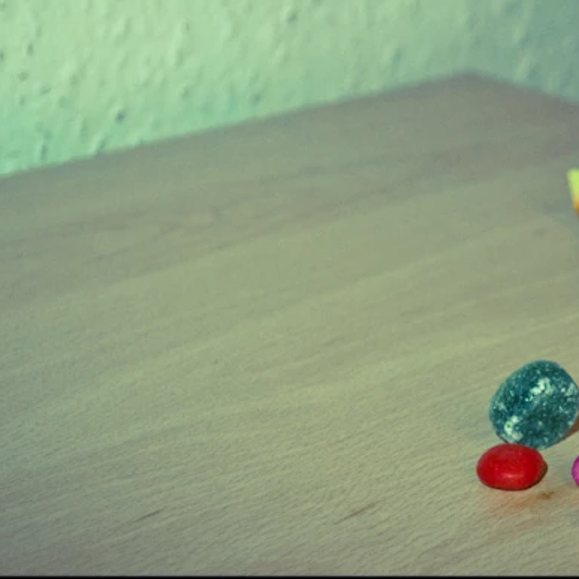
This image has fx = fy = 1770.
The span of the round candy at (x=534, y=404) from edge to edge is 0.8 inches.
